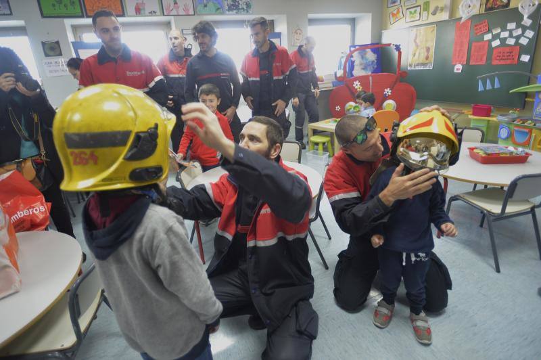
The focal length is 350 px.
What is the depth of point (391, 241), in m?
1.571
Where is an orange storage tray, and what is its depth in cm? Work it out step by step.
Position in the image: (498, 158)
Edge pixels: (469, 156), (527, 160)
Apparent size = √((527 - 469)² + (160 - 156)²) = 58 px
True size ≈ 37.3 cm
Depth = focal length · true size / apparent size = 350 · 37.3 / 58 = 225.1 cm
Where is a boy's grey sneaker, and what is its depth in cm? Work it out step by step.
Position in the image: (421, 328)
Edge pixels: (412, 312), (427, 344)
Apparent size = √((427 - 412)² + (344 - 312)²) = 35 px
True size ≈ 16.7 cm
Depth = focal length · true size / apparent size = 350 · 16.7 / 35 = 167.0 cm
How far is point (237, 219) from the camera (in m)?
1.540
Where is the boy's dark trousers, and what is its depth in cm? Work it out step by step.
Position in the image: (406, 271)
Edge pixels: (391, 250), (420, 311)
Apparent size = √((420 - 391)² + (311 - 250)²) = 68 px
True size ≈ 31.9 cm
Depth = focal length · true size / apparent size = 350 · 31.9 / 68 = 164.2 cm
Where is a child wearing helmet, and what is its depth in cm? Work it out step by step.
Position in the image: (413, 216)
Edge pixels: (417, 340), (427, 113)
Apparent size = √((427 - 417)² + (340 - 113)²) = 227 px
True size ≈ 99.6 cm
Depth = focal length · true size / apparent size = 350 · 99.6 / 227 = 153.6 cm
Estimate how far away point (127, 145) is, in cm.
88.6
